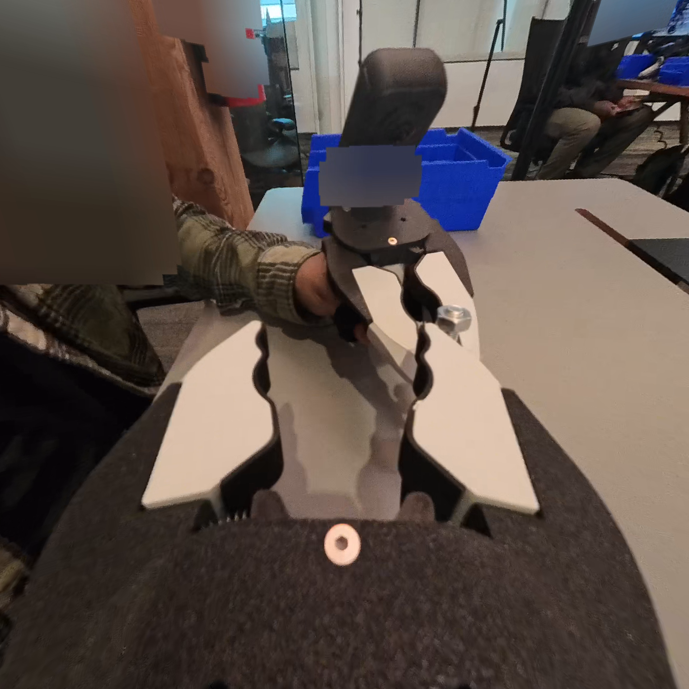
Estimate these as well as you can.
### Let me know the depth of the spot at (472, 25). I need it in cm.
Depth: 359 cm.

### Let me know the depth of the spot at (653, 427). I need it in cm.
Depth: 23 cm.

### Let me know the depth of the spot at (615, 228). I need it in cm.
Depth: 46 cm.

